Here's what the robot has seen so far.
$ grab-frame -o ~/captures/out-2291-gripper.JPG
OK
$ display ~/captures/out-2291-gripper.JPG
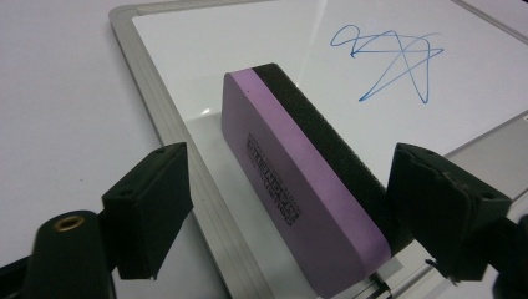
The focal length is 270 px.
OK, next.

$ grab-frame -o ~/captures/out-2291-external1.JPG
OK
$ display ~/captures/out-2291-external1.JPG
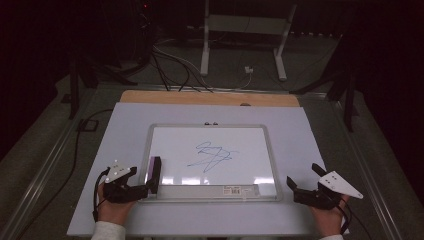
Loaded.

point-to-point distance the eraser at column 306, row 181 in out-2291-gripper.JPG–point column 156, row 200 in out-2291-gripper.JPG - 56mm.
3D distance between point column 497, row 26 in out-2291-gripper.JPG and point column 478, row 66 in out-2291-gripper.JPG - 129mm.
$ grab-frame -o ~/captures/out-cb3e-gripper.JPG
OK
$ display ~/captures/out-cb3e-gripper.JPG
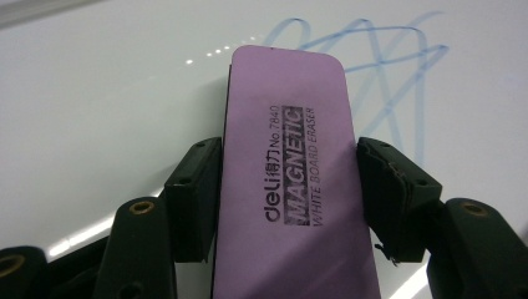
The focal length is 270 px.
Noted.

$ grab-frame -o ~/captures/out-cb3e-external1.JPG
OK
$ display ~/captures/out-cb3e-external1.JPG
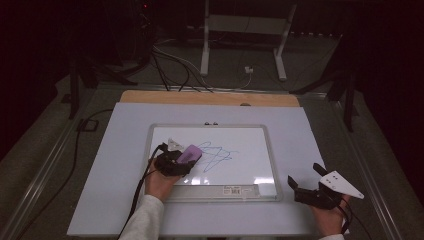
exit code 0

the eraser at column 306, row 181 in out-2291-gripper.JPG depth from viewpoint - 106mm.
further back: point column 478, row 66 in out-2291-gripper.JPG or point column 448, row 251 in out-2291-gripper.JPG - Point column 478, row 66 in out-2291-gripper.JPG.
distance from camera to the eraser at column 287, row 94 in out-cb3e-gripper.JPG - 99mm.
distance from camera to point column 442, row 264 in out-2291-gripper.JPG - 71mm.
